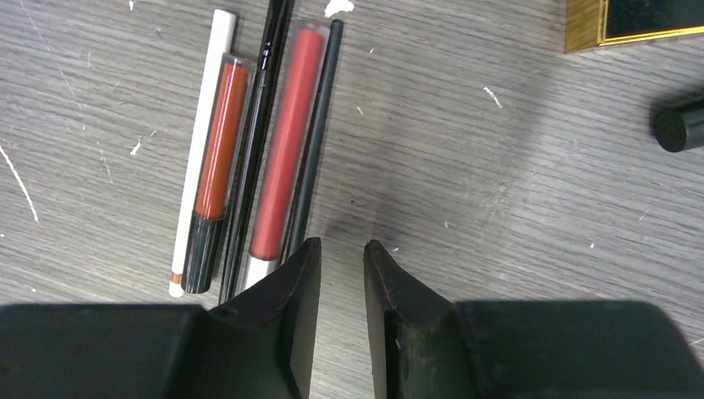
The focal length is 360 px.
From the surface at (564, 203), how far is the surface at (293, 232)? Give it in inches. 4.3 inches.
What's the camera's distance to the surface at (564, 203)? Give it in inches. 5.4 inches.
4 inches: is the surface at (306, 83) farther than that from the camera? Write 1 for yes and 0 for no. 1
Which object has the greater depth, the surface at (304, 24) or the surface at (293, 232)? The surface at (293, 232).
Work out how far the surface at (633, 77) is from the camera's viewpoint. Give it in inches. 4.8 inches.
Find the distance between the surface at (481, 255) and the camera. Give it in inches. 5.8 inches.
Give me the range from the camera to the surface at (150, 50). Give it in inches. 5.7 inches.
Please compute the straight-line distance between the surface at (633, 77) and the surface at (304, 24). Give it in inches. 4.6 inches.
